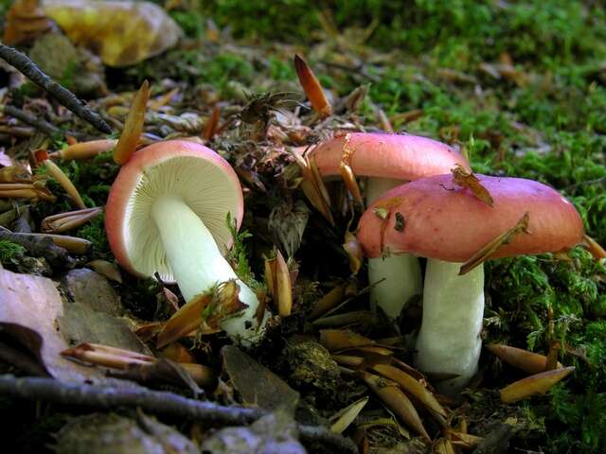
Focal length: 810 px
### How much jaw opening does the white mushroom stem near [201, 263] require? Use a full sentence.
Edge to edge, the white mushroom stem near [201, 263] spans 14 millimeters.

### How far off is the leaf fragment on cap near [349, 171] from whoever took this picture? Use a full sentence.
In camera coordinates, the leaf fragment on cap near [349, 171] has a depth of 216 millimeters.

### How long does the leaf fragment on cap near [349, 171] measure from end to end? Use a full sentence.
The real-world length of the leaf fragment on cap near [349, 171] comes to approximately 20 millimeters.

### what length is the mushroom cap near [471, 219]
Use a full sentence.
In real life, the mushroom cap near [471, 219] is about 51 millimeters long.

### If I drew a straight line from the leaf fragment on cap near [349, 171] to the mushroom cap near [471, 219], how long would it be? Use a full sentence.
Taking depth into account, the leaf fragment on cap near [349, 171] and the mushroom cap near [471, 219] are 42 millimeters apart.

